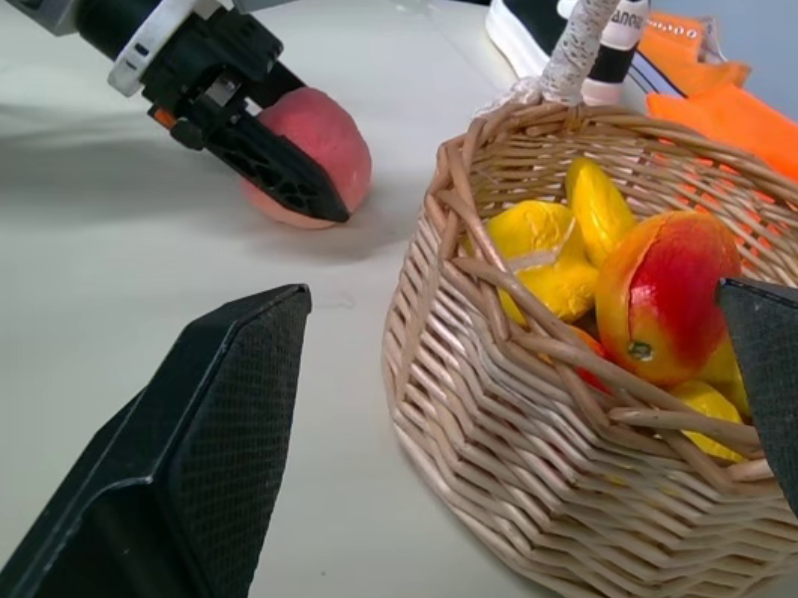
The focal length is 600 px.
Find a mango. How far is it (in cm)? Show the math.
Position in the image: (603, 214)
Edges: (576, 217), (624, 199)
Size in pixels = √((624 - 576)² + (217 - 199)²) = 51 px
Actual size ≈ 2.5 cm
Distance from the camera = focal length · actual size / size in pixels = 600 · 2.5 / 51 = 29.4 cm
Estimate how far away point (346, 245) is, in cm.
31.4
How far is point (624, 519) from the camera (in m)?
0.171
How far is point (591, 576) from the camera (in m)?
0.190
